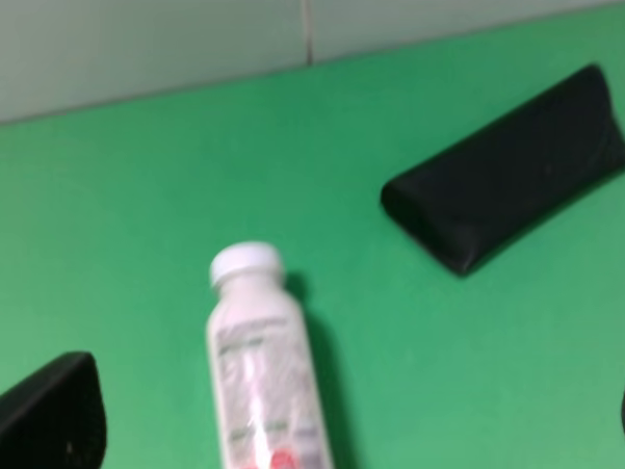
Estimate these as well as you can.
jaw tip to the bottle @ (260, 369) distance: 20.2 cm.
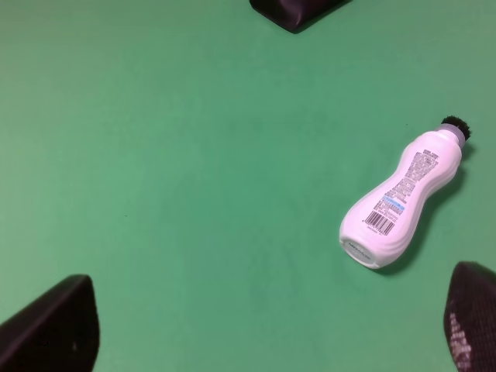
jaw tip to the bottle @ (380, 225) distance: 23.2 cm.
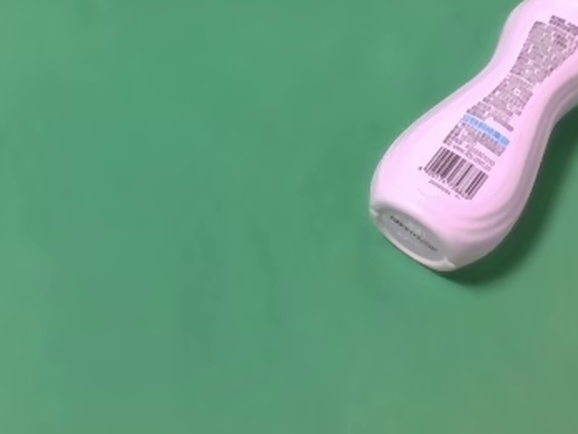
jaw tip to the bottle @ (452, 180) distance: 23.1 cm.
